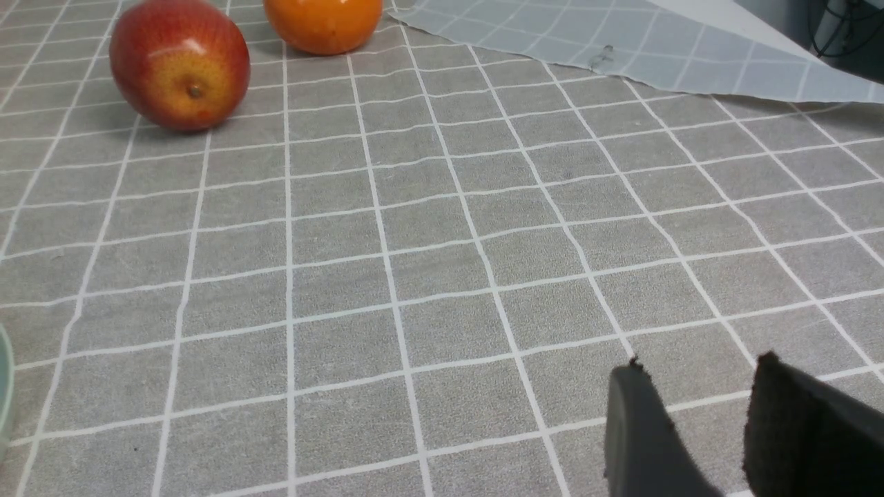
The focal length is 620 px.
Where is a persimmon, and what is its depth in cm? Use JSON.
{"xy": [324, 24], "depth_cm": 45.4}
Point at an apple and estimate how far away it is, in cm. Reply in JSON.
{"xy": [180, 65], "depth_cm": 36.0}
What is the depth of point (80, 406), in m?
0.254
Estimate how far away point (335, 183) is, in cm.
36.5
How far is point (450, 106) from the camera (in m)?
0.428
